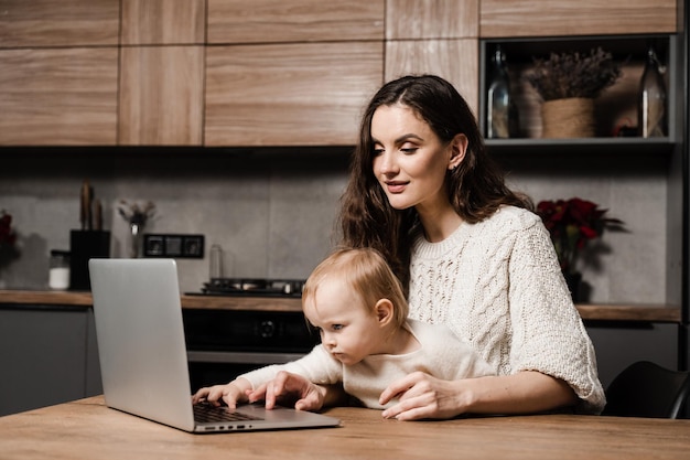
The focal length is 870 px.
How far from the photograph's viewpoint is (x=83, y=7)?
126 inches

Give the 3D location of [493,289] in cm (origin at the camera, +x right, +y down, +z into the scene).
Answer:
(28, 11, 166)

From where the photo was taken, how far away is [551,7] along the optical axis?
291 centimetres

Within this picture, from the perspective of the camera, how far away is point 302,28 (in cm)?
307

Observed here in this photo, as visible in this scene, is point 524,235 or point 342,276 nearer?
point 342,276

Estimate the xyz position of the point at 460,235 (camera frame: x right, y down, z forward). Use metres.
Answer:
(0.23, 0.01, 1.75)

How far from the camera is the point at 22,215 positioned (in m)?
3.65

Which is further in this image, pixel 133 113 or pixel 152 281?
pixel 133 113

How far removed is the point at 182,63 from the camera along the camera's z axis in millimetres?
3154

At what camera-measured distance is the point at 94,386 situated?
2.94 metres

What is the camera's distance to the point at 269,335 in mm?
2850

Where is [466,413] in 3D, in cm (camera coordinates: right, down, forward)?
(18, 27, 130)

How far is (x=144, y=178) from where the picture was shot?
353cm

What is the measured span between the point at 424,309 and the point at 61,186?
2.32m

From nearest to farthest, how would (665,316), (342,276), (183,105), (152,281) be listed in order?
(152,281), (342,276), (665,316), (183,105)

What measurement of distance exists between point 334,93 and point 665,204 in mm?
1266

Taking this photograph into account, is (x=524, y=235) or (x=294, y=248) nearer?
(x=524, y=235)

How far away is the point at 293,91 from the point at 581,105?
0.99 metres

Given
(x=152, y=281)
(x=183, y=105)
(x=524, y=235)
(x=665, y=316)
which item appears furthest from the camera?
(x=183, y=105)

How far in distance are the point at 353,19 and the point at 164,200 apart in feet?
3.57

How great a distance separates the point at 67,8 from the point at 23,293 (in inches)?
42.0

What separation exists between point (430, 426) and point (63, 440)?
47 centimetres

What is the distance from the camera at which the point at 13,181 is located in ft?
12.0
